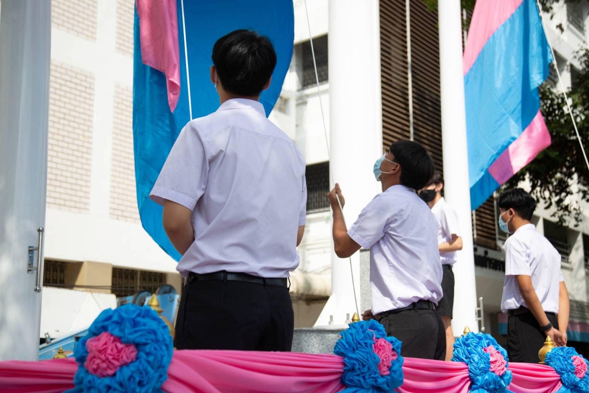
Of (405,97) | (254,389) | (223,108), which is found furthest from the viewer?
(405,97)

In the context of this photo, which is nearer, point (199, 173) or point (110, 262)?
point (199, 173)

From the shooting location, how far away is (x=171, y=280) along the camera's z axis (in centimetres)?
1358

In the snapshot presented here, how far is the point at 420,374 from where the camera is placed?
8.98ft

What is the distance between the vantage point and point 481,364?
10.4 ft

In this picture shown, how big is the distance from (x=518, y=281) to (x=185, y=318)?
2.84 m

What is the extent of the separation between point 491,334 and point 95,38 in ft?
40.3

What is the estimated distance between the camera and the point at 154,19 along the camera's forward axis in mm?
5453

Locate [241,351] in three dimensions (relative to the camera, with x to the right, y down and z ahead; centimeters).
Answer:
(-15, 43, 199)

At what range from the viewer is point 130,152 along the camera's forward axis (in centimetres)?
1252

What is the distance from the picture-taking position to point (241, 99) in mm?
2390

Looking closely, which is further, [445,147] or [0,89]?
[445,147]

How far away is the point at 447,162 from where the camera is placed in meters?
8.74

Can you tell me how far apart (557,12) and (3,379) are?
18427mm

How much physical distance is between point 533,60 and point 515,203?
4090 millimetres

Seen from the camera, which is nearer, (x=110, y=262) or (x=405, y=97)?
(x=110, y=262)

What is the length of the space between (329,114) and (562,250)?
573 inches

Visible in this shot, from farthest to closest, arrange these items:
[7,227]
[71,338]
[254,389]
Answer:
[71,338] → [7,227] → [254,389]

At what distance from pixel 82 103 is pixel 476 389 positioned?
32.8ft

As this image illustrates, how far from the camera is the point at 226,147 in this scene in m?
2.26

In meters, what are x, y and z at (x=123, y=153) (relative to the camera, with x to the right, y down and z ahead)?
(-2.95, -0.74, 12.39)

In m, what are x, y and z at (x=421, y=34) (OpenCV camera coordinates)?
(2.73, -3.48, 15.37)

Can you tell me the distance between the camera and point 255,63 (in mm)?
2341
